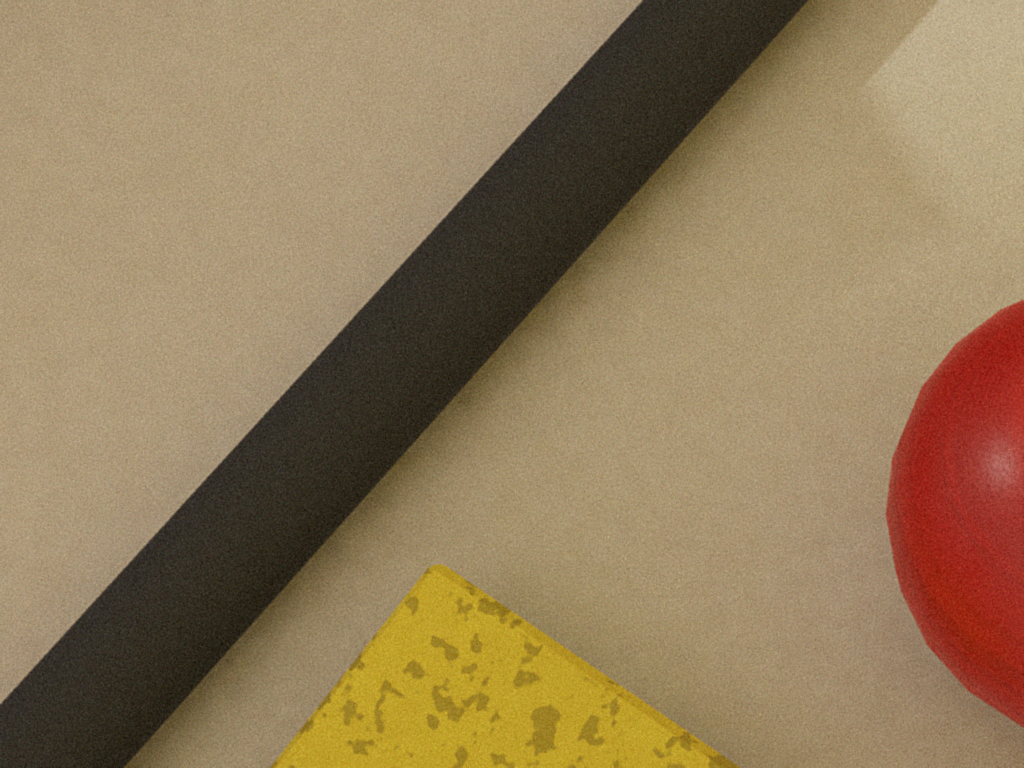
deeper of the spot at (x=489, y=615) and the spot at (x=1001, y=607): The spot at (x=489, y=615)
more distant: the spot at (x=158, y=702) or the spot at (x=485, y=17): The spot at (x=485, y=17)
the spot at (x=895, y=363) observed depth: 410 millimetres
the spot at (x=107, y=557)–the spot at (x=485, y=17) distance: 141 millimetres
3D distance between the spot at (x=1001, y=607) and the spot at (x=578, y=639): 99 millimetres
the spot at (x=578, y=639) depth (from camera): 401 millimetres
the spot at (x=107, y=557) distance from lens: 434 millimetres
